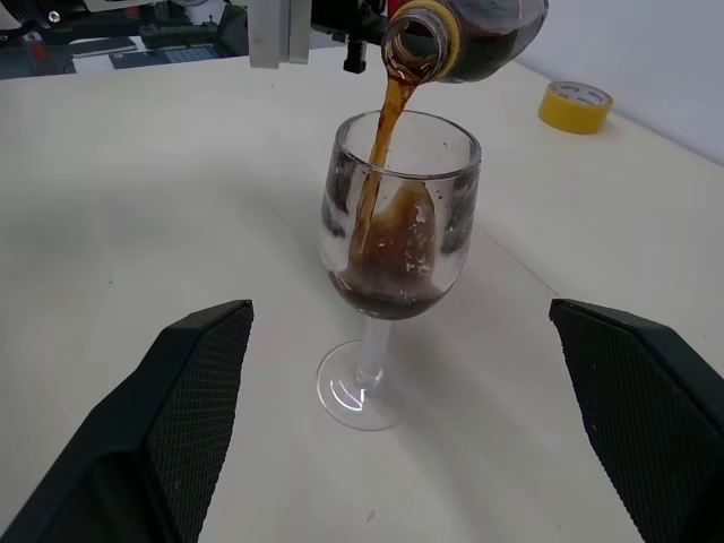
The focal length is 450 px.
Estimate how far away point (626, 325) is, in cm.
7.7
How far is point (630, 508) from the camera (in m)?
0.074
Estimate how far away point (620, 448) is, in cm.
7.7
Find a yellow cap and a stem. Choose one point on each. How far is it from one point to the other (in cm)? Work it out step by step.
Yellow cap: pixel (574, 108), depth ≈ 57.1 cm
Stem: pixel (368, 373), depth ≈ 28.9 cm
Gap in the image plane ≈ 39.0 cm
Depth gap = 57.1 - 28.9 = 28.2 cm
Distance = √(gap in the image plane² + depth gap²) = √(39.0² + 28.2²) = 48.1 cm
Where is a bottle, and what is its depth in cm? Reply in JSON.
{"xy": [438, 40], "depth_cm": 17.5}
